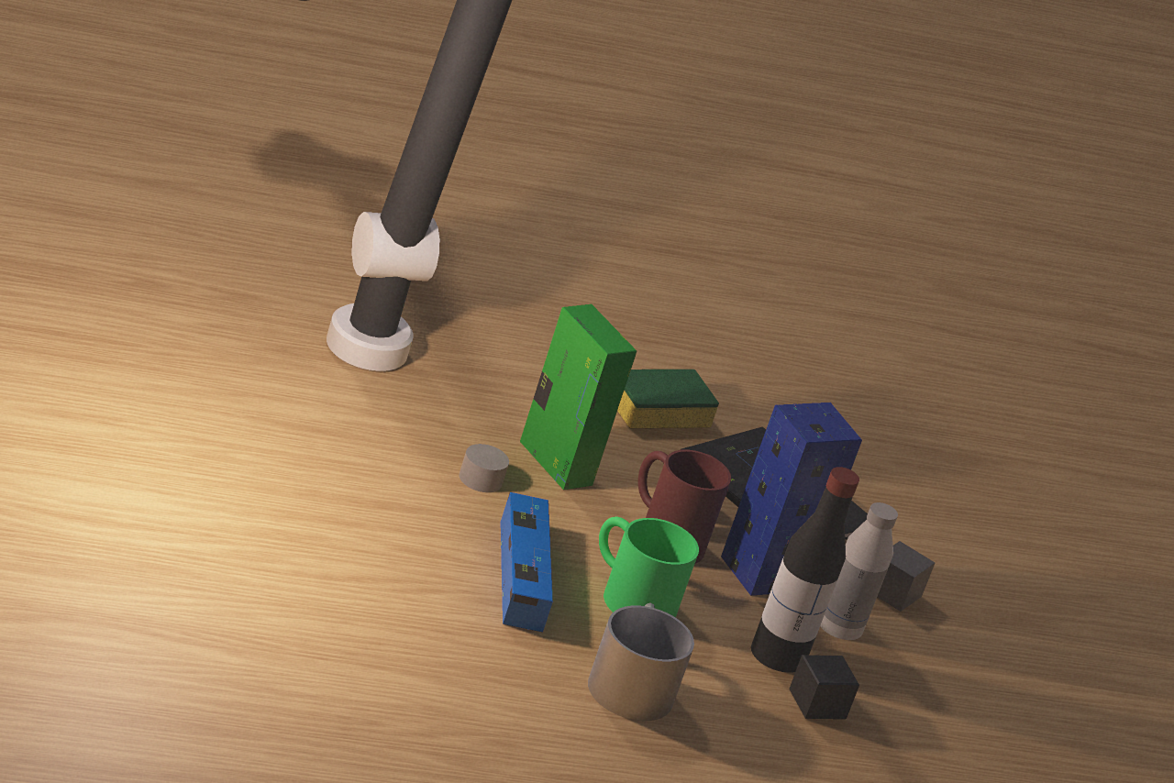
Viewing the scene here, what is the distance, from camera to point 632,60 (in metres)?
4.828

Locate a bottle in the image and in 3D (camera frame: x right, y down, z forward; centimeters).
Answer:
(861,574), at (28.7, 19.1, 375.8)

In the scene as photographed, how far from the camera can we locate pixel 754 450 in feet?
13.303

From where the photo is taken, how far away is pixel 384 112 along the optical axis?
4.512m

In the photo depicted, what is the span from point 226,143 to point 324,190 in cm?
13.7

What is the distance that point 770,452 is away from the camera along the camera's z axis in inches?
148.73

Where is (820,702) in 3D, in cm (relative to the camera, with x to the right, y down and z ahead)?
(23.7, 31.7, 365.3)

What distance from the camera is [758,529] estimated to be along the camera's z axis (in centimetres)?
380.5

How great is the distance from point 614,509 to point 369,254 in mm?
386

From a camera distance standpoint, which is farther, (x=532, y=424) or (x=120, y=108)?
(x=120, y=108)

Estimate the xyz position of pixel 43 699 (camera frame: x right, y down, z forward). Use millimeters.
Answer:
(-508, 287, 3357)

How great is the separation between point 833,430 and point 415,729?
58.3 centimetres

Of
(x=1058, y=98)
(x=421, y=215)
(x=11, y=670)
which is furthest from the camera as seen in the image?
(x=1058, y=98)

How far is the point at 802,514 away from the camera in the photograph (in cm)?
378.3

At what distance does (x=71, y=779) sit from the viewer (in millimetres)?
3271

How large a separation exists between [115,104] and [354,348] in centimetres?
56.6

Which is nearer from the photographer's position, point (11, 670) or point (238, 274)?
point (11, 670)

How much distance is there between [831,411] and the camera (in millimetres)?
3787

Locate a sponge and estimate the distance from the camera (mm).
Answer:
[667, 400], 4044 mm
